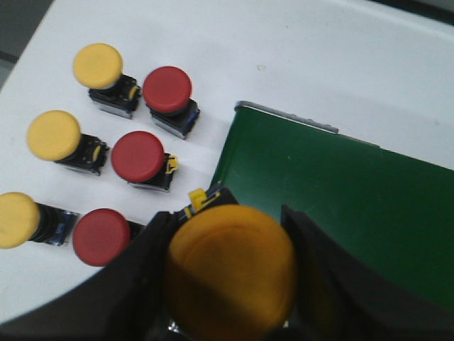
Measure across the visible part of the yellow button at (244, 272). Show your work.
Real span ≈ 3.7 cm
Endpoints: (166, 272), (296, 272)
Span in pixels = 296 − 166 = 130 px
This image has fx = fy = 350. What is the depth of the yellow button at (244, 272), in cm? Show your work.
Depth = focal length × real span ÷ span in pixels = 350 × 3.7 ÷ 130 = 10.0 cm
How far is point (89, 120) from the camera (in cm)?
33.2
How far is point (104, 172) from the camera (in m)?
0.32
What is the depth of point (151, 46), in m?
0.35
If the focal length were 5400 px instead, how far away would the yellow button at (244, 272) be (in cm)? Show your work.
Depth = focal length × real span ÷ span in pixels = 5400 × 3.7 ÷ 130 = 153.7 cm
